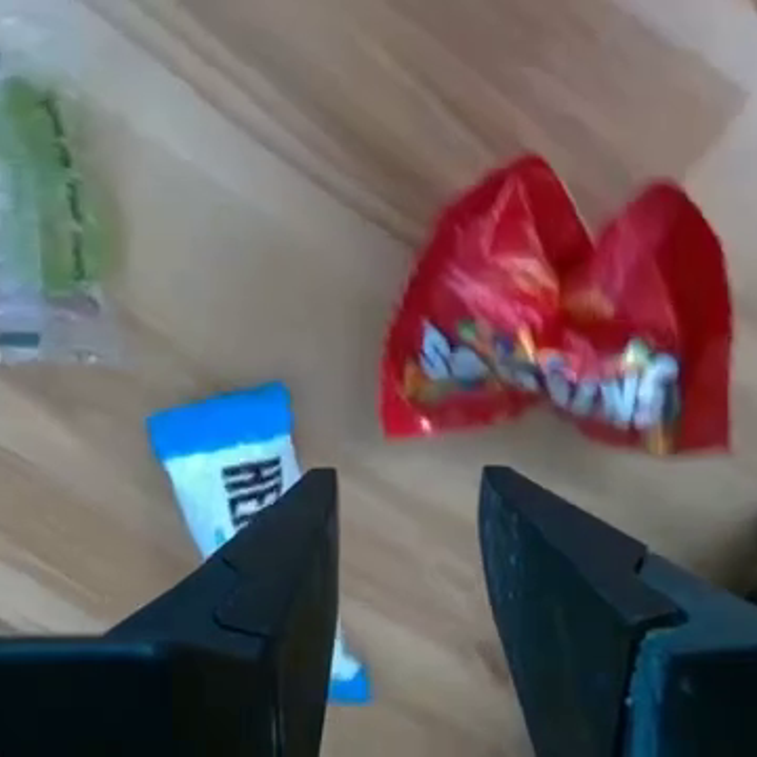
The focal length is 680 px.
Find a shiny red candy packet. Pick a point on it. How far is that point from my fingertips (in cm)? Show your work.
Where the fingertips would meet: pixel (421, 494), depth ≈ 10.9 cm
Shiny red candy packet: pixel (573, 322), depth ≈ 13.9 cm
Forward = object depth - fingertip depth = 13.9 - 10.9 = 3.0 cm
Right of the fingertips ≈ 3.4 cm
Down from the fingertips ≈ -3.0 cm
Distance = √(forward² + right² + down²) = √(3.0² + 3.4² + (-3.0)²) = 5.4 cm
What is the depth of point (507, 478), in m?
0.10
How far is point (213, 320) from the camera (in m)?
0.16
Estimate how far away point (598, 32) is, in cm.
14.0
